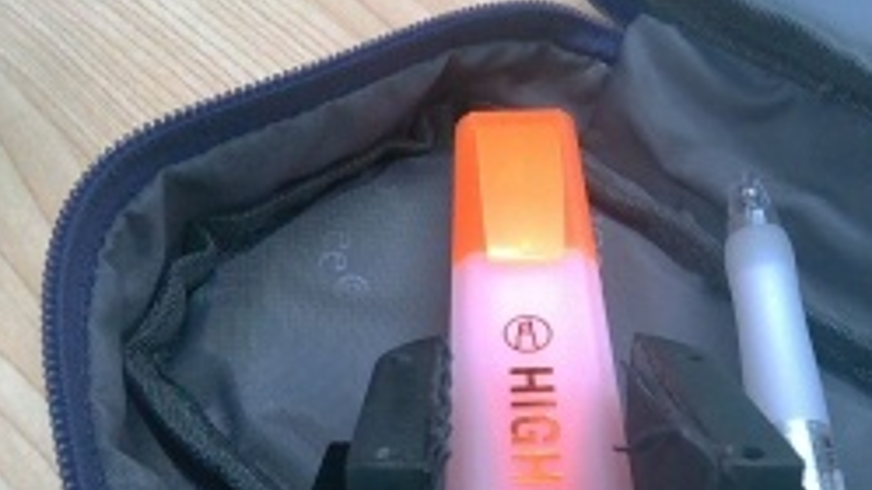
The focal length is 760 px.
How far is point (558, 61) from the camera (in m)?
0.16
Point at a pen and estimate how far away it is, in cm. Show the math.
Position in the image: (775, 330)
Opposite edges: (739, 350), (807, 334)
Size in pixels = sqrt((807 - 739)^2 + (350 - 334)^2) = 70 px
Real size: about 1.1 cm
Distance = focal length * real size / size in pixels = 760 * 1.1 / 70 = 11.9 cm
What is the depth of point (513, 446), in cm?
9.2
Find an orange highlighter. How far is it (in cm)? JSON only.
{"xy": [523, 446], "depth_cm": 9.2}
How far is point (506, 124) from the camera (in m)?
0.14
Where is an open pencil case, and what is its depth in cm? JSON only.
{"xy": [260, 288], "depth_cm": 14.2}
